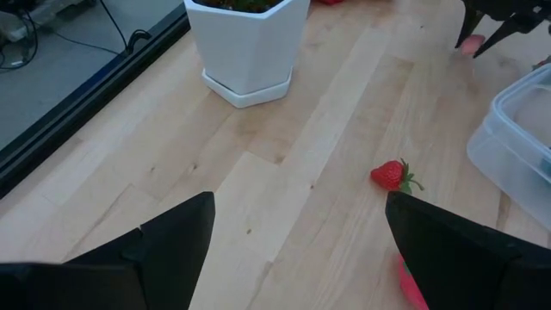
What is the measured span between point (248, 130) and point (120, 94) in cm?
19.6

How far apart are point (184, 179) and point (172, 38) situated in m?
0.258

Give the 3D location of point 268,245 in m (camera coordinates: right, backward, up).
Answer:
(-0.010, -0.284, -0.090)

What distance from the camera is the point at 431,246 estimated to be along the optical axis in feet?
0.262

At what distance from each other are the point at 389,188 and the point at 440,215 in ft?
0.776

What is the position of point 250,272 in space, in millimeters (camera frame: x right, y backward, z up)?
(-26, -271, -112)

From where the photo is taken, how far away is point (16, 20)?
169.9 cm

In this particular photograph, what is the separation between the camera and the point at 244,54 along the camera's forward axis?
0.298 m

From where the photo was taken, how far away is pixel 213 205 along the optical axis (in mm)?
107

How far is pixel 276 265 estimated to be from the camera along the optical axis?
274 mm

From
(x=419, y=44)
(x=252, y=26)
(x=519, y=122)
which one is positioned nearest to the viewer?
(x=252, y=26)

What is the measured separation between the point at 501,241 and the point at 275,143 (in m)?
0.292

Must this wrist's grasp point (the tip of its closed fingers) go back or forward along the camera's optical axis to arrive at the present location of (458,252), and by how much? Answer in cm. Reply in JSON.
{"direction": "back", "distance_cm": 4.0}

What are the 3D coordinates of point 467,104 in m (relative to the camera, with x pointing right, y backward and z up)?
(0.262, -0.380, 0.073)

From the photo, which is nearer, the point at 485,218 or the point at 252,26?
the point at 252,26

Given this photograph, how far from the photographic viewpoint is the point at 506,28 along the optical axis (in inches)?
13.66

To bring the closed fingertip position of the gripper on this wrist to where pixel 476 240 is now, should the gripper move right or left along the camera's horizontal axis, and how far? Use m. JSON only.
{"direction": "right", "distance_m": 0.037}

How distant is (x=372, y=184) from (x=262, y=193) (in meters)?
0.126

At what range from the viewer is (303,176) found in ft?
1.067

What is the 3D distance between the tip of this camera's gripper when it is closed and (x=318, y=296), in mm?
190

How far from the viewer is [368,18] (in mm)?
481

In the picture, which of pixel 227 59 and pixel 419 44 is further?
pixel 419 44

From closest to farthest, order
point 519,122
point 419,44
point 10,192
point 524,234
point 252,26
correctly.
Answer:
point 252,26 → point 524,234 → point 10,192 → point 519,122 → point 419,44

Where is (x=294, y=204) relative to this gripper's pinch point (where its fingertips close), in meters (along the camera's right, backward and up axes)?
(0.009, -0.198, -0.033)

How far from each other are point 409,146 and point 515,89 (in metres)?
0.117

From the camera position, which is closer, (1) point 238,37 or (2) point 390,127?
(1) point 238,37

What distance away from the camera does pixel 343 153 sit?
0.340 metres
